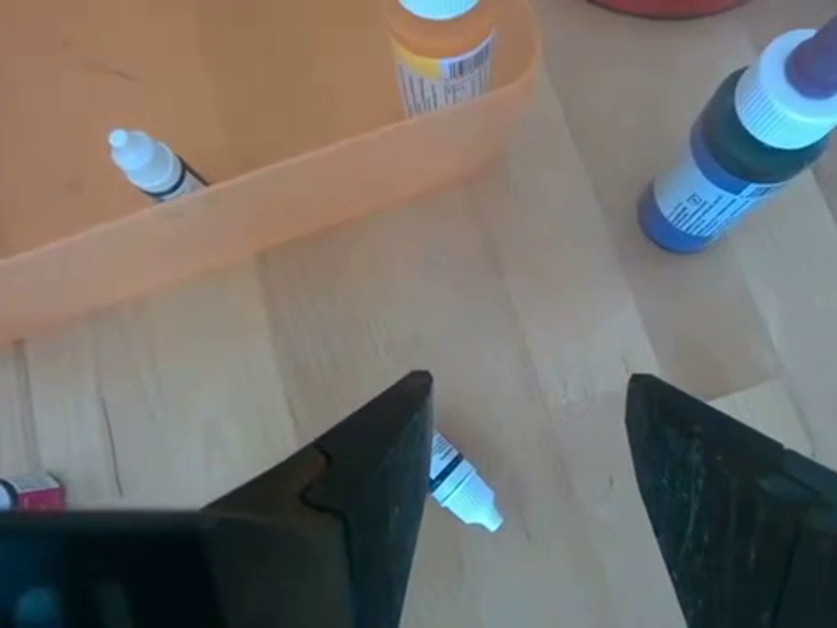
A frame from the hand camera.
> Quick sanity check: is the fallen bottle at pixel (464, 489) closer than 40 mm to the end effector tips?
No.
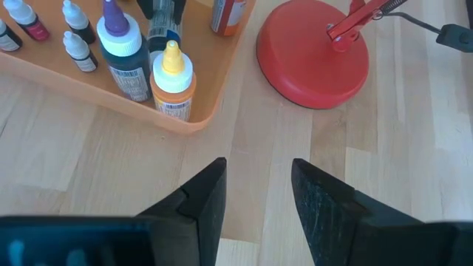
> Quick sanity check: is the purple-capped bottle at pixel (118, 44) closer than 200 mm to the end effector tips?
Yes.
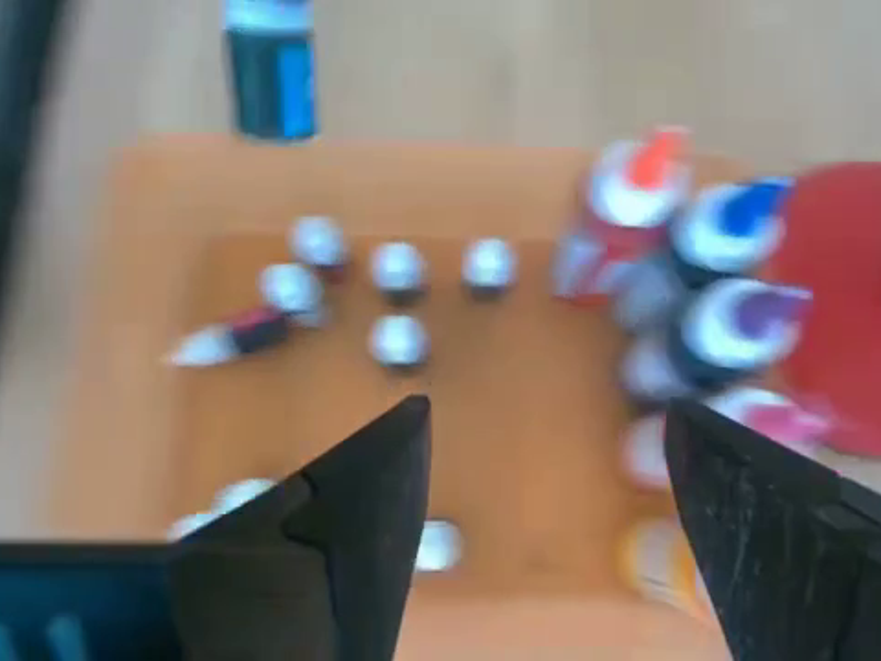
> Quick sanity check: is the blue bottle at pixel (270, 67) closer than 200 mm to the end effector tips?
Yes.
